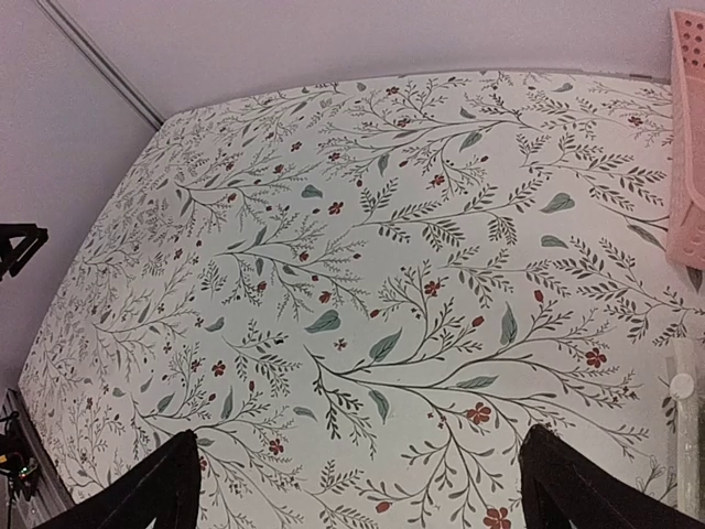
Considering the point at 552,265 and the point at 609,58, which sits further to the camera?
the point at 609,58

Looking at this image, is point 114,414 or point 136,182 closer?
point 114,414

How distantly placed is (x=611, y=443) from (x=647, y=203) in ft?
0.640

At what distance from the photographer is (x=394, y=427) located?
251 millimetres

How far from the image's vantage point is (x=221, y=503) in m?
0.268

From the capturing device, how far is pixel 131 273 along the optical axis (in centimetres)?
49.8

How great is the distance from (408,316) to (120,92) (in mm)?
858

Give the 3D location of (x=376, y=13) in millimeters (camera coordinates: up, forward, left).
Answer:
(323, 415, -28)

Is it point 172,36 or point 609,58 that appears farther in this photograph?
point 172,36

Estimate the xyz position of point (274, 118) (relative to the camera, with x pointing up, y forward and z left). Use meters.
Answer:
(0.221, 0.539, 0.122)

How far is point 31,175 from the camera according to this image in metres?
0.570

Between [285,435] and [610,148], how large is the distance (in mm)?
386

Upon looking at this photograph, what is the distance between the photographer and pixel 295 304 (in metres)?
0.343

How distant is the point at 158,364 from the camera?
0.382 metres

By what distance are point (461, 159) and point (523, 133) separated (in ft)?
0.235

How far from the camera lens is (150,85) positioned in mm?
700

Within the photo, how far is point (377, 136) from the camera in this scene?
418 millimetres

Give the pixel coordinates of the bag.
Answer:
(683, 424)
